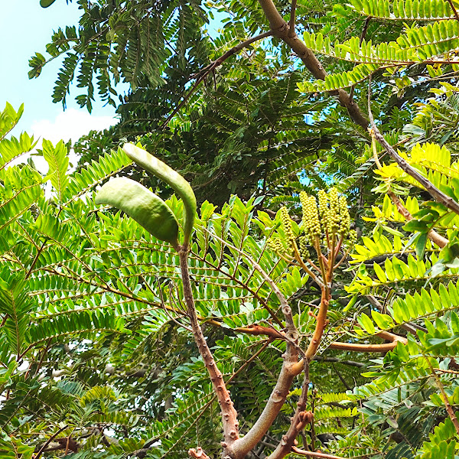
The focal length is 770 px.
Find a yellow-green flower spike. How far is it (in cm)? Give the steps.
Position in the image: (310, 216)
Endpoints: (305, 193), (313, 242)
Apparent size = √((313 − 305)² + (242 − 193)²) = 50 px
Physical size ≈ 5.4 cm
Depth = focal length × physical size / apparent size = 770 × 5.4 / 50 = 83.2 cm
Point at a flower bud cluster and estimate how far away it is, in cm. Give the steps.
Position in the image: (325, 214)
Endpoints: (303, 209), (349, 220)
Apparent size = √((349 − 303)² + (220 − 209)²) = 47 px
Physical size ≈ 5.2 cm
Depth = focal length × physical size / apparent size = 770 × 5.2 / 47 = 85.2 cm
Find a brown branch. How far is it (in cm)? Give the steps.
Position in the image: (209, 359)
Endpoints: (180, 248), (229, 454)
Apparent size = √((229 − 180)² + (454 − 248)²) = 212 px
Physical size ≈ 22.6 cm
Depth = focal length × physical size / apparent size = 770 × 22.6 / 212 = 82.1 cm
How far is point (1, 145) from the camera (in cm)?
108.8
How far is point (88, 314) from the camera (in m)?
1.191
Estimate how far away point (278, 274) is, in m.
1.178
